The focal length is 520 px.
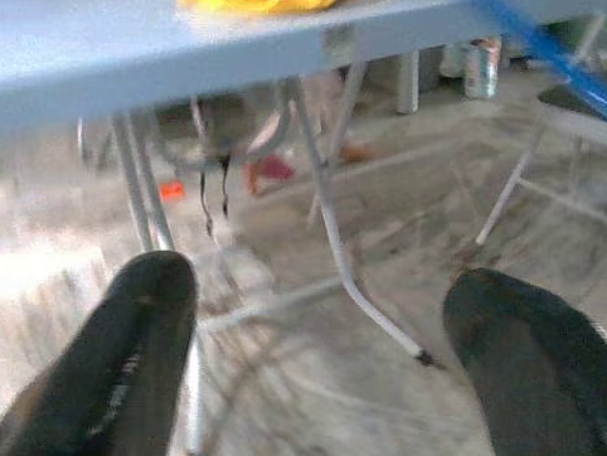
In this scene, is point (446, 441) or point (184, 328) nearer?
point (184, 328)

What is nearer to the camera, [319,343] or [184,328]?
[184,328]

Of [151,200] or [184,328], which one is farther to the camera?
[151,200]

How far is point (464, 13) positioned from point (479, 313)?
1.634ft

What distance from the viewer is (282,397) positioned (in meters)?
1.00

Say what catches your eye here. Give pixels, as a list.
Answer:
- hanger (605,92)

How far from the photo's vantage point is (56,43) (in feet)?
1.50

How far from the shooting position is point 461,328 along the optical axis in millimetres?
101

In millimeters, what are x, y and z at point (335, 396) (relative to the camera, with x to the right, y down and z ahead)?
(63, 329, 989)

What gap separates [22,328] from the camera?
1209 mm

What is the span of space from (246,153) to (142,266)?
85.2 centimetres

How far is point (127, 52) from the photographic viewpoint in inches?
16.14

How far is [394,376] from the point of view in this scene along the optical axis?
3.347ft

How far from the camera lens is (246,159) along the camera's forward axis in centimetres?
93.8

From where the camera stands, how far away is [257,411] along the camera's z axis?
973 millimetres

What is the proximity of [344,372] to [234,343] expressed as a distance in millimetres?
253

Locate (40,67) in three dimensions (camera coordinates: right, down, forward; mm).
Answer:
(-201, -123, 393)

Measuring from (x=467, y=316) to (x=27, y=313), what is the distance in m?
1.37
